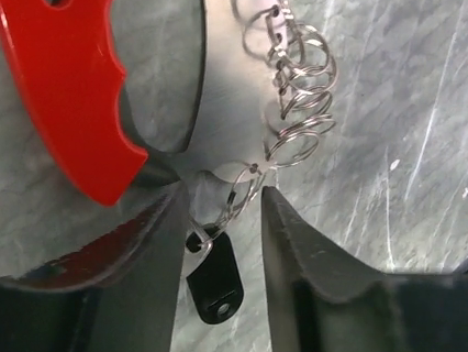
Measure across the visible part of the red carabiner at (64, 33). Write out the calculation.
True size ≈ 2.6 cm
Edge pixels: (3, 51), (110, 21)
Size in the image = √((110 - 3)² + (51 - 21)²) = 111 px
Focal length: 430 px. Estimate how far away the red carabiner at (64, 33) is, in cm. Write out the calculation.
Distance = focal length · true size / size in the image = 430 · 2.6 / 111 = 10.1 cm
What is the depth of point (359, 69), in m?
0.197
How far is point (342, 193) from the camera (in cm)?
21.7
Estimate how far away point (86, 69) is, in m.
0.111
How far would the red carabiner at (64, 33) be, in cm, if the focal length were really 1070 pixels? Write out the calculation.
Distance = focal length · true size / size in the image = 1070 · 2.6 / 111 = 25.1 cm
